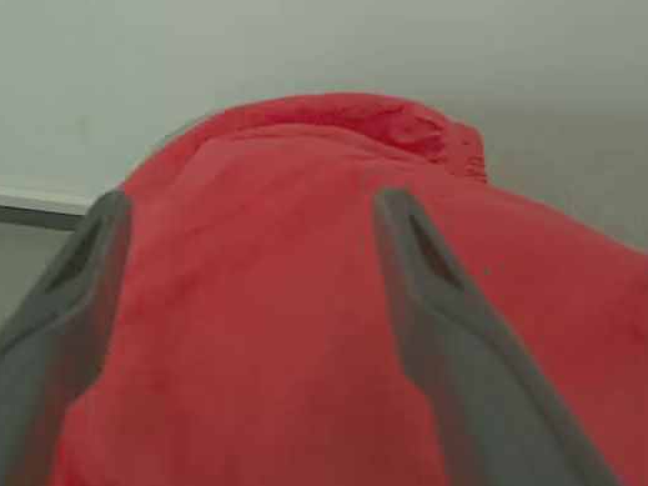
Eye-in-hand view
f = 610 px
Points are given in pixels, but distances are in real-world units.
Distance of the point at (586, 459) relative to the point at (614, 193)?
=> 26.6 centimetres.
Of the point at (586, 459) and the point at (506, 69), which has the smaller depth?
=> The point at (586, 459).
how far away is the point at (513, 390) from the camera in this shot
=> 7.4 centimetres.
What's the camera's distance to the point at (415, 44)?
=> 47.1 centimetres.
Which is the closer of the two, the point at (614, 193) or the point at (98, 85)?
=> The point at (614, 193).
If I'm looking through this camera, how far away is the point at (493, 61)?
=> 47.5 centimetres.
